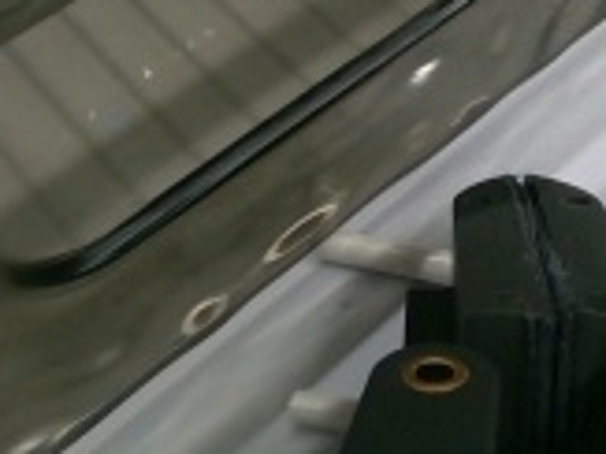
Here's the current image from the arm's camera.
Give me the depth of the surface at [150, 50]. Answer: The camera is 72mm from the surface at [150, 50].
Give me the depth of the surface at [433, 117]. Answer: The camera is 114mm from the surface at [433, 117].
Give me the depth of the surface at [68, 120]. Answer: The camera is 71mm from the surface at [68, 120].
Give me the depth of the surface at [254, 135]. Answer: The camera is 89mm from the surface at [254, 135].
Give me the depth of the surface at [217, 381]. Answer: The camera is 115mm from the surface at [217, 381].
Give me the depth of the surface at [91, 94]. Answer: The camera is 71mm from the surface at [91, 94].
